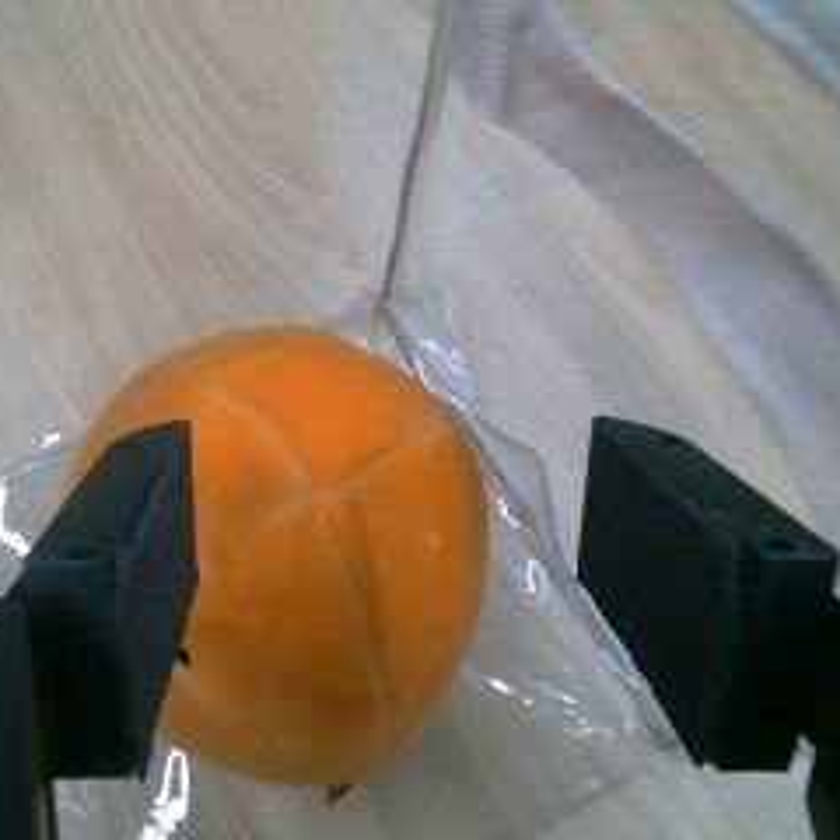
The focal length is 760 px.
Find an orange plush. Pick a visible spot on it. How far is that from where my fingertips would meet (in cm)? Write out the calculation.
Where the fingertips would meet: at (384, 464), depth ≈ 11.2 cm
Orange plush: at (344, 516), depth ≈ 14.8 cm
Ahead = object depth − fingertip depth = 14.8 − 11.2 = 3.6 cm
Right of the fingertips ≈ -0.5 cm
Down from the fingertips ≈ 1.2 cm
Distance = √(ahead² + right² + down²) = √(3.6² + (-0.5)² + 1.2²) = 3.8 cm
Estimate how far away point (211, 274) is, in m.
0.32
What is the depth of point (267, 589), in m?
0.15
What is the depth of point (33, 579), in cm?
7.0
